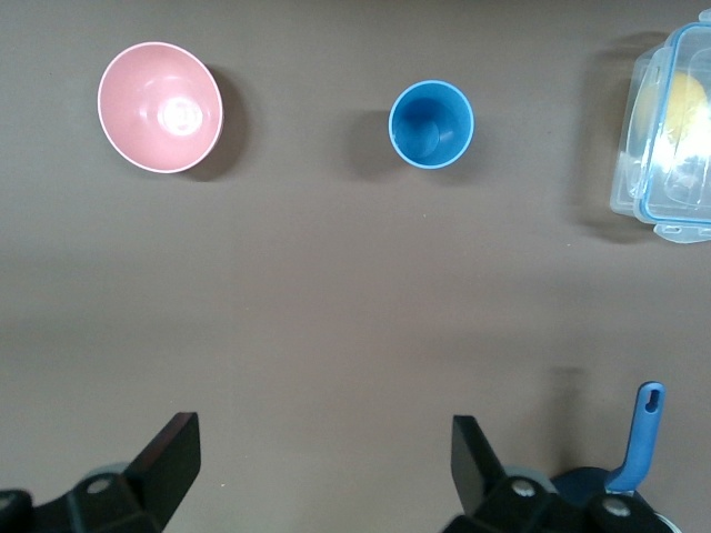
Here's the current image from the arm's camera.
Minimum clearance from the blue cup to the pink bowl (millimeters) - 184 millimeters
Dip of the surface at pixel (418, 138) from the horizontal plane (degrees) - 4°
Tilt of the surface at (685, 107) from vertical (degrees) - 80°
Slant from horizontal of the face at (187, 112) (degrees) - 4°
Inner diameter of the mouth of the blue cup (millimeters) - 75 millimeters
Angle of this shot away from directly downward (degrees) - 11°
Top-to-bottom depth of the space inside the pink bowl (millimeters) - 42 millimeters
